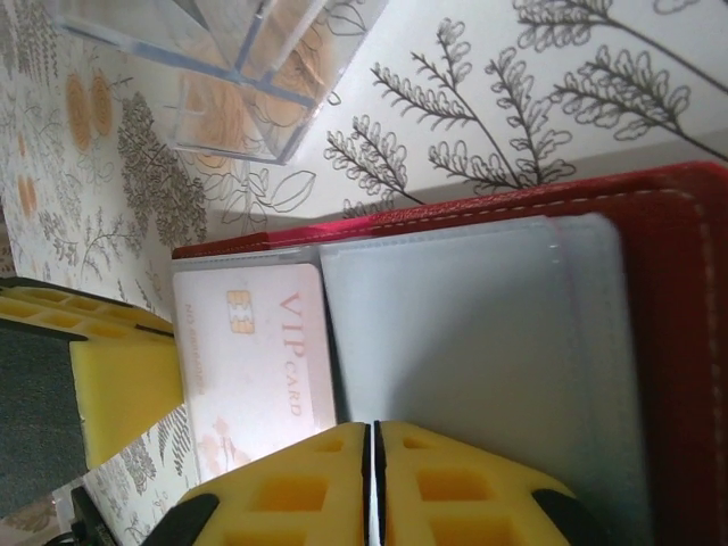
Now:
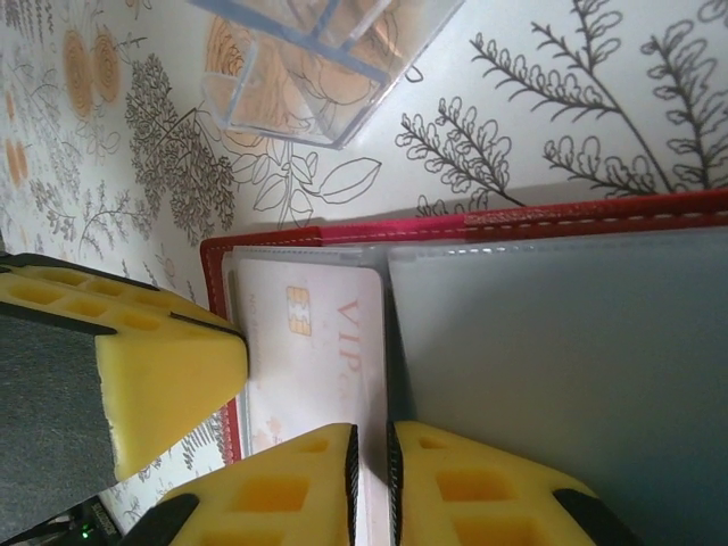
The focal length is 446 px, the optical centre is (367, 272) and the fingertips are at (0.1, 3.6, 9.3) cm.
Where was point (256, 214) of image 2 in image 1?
[224, 226]
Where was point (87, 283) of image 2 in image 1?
[66, 301]
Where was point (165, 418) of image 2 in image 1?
[130, 414]
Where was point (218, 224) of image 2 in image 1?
[195, 238]
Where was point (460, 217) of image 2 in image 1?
[372, 217]
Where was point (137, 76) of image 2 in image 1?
[126, 112]
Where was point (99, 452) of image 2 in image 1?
[71, 444]
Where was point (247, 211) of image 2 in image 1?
[217, 224]
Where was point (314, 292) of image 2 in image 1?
[255, 292]
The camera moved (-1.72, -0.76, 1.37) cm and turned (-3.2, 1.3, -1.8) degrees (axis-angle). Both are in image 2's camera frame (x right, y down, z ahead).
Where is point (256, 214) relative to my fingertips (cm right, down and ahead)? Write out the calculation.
Match in image 1: (224, 226)
Lens distortion: small
Without the rotation = (224, 226) rotated by (3.2, -1.3, 1.8) degrees = (214, 195)
Parallax in x = 214 − 256 = -42 px
Pixels from centre = 214 − 367 = -153 px
Depth = (focal length × move right − pixels from centre × move ahead) ÷ parallax = (446 × (-1.72) − (-153) × 1.37) ÷ (-42) = (-767.12 − (-209.61)) ÷ (-42) = -557.51 ÷ (-42) = 13.3 cm
Right of the camera = (x − centre x) × depth ÷ focal length = (256 − 367) × 13.3 ÷ 446 = -3.3 cm
Down from the camera = (y − centre y) × depth ÷ focal length = (214 − 272) × 13.3 ÷ 446 = -1.7 cm
Offset = (right, down, depth) − fingertips = (-3.3, -1.7, 13.3) − (0.1, 3.6, 9.3) = (-3.4, -5.3, 4.0) cm
Between the fingers? no
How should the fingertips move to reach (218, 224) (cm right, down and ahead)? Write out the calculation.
Match in image 1: (195, 238)
Lens distortion: small
Without the rotation = (195, 238) rotated by (3.2, -1.3, 1.8) degrees = (184, 207)
Parallax in x = 184 − 218 = -34 px
Pixels from centre = 184 − 367 = -183 px
Depth = (focal length × move right − pixels from centre × move ahead) ÷ parallax = (446 × (-1.72) − (-183) × 1.37) ÷ (-34) = (-767.12 − (-250.71)) ÷ (-34) = -516.41 ÷ (-34) = 15.2 cm
Right of the camera = (x − centre x) × depth ÷ focal length = (218 − 367) × 15.2 ÷ 446 = -5.1 cm
Down from the camera = (y − centre y) × depth ÷ focal length = (224 − 272) × 15.2 ÷ 446 = -1.6 cm
Offset = (right, down, depth) − fingertips = (-5.1, -1.6, 15.2) − (0.1, 3.6, 9.3) = (-5.2, -5.2, 5.9) cm
Between the fingers? no
